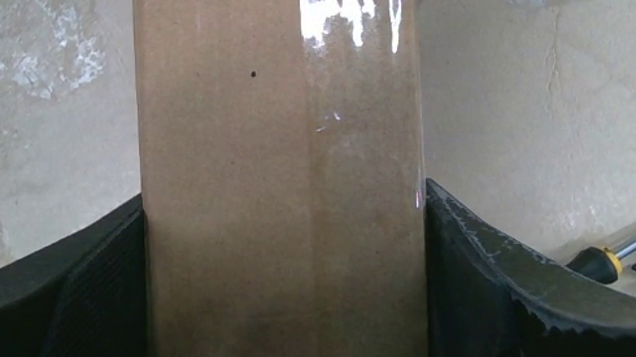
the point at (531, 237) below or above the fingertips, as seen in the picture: below
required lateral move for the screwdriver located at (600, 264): right
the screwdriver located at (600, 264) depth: 29.6 cm
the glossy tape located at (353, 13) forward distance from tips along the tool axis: 0.8 cm
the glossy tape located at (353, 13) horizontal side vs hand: right
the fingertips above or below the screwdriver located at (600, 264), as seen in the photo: above
